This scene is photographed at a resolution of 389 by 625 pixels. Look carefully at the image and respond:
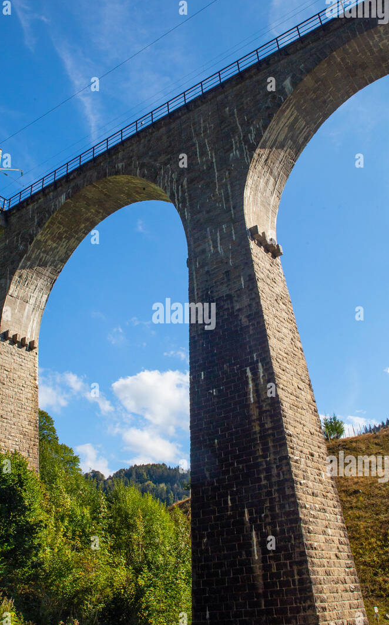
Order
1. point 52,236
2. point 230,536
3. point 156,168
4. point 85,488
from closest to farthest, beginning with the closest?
point 230,536 < point 156,168 < point 52,236 < point 85,488

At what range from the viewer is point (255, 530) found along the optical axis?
32.9ft

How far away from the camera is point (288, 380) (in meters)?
11.8

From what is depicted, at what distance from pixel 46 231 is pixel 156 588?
1350cm

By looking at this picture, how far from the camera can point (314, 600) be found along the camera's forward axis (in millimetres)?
8784

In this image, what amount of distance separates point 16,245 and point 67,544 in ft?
37.8

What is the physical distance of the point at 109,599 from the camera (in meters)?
14.2

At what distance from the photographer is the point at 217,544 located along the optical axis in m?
10.4

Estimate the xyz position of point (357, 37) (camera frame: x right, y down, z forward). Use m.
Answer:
(4.30, -7.24, 13.78)

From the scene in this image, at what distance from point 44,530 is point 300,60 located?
51.1 feet

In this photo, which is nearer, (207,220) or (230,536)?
(230,536)

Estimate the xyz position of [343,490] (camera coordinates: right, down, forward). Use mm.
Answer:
(8911, 10656, 29608)

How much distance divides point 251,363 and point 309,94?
26.5 ft

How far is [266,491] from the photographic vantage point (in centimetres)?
1019

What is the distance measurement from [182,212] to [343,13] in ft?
22.2

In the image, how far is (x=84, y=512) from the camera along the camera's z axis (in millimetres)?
18199

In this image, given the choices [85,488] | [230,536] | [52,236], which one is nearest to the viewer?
[230,536]

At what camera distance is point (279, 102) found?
566 inches

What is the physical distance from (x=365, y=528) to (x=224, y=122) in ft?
65.2

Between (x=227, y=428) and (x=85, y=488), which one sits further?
(x=85, y=488)

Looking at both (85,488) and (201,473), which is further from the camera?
(85,488)

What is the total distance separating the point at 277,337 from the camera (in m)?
12.3

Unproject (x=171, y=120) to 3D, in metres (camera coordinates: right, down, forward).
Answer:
(-0.75, -6.27, 16.84)
